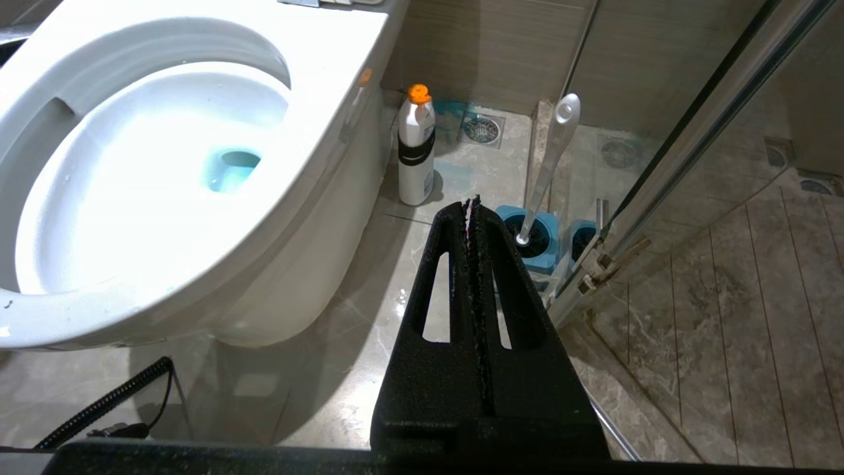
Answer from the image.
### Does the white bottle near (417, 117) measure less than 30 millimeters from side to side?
no

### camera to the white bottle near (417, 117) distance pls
Estimated at 684 millimeters.

